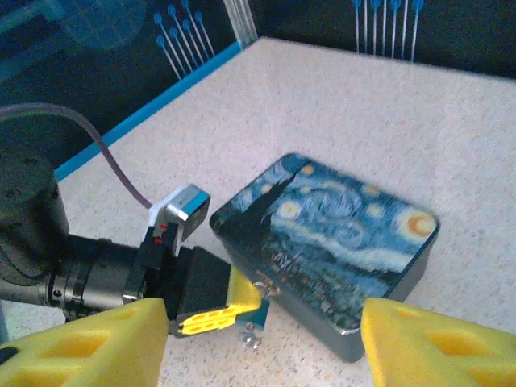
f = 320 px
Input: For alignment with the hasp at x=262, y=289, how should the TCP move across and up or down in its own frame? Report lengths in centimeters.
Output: 0.1 cm right, then 12.1 cm down
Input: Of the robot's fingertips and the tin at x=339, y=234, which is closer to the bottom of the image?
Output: the robot's fingertips
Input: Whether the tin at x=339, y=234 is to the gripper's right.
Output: yes
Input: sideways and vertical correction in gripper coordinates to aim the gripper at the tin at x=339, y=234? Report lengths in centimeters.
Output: 6.7 cm right, then 7.7 cm down
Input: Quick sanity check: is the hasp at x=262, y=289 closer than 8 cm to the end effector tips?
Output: no
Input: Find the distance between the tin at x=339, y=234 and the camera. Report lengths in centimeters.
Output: about 27.2 cm
